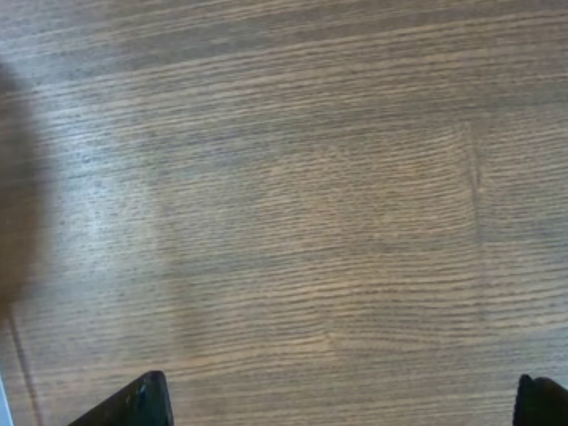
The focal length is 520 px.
1. depth from camera for point 302,211
24.1 cm
2. Distance of point 21,244 from the lens?
27.2 cm
3. Along the viewing direction, how far away is point 496,341?
23.0 cm
4. Distance of point 19,91 from the lens?
26.2 cm
5. What depth would a depth sensor at the camera report for point 320,62?
23.1 cm
